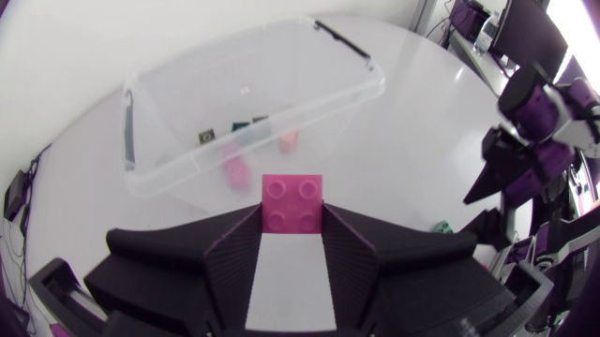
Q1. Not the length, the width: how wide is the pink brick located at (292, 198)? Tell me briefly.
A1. 1.2 in

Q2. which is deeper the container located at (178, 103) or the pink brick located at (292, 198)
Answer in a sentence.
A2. The container is further.

